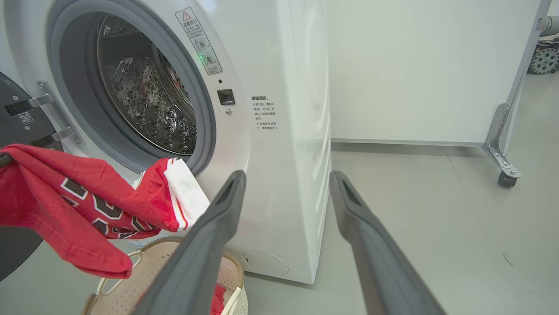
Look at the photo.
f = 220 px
Which is further into the scene, the white panel seen at (x=415, y=65) or the point at (x=112, y=51)? -> The white panel seen at (x=415, y=65), it's more distant.
Which is further into the scene, the point at (x=461, y=124) or the point at (x=312, y=179)? -> The point at (x=461, y=124), it's more distant.
Which is further into the scene, the point at (x=46, y=40) or the point at (x=107, y=187)? -> The point at (x=46, y=40), it's more distant.
Which is further into the scene, the point at (x=46, y=129) or the point at (x=374, y=71)? -> The point at (x=374, y=71), it's more distant.
What distance separates the point at (x=107, y=187) from the white panel seen at (x=415, y=65) in millimetres? -> 922 mm
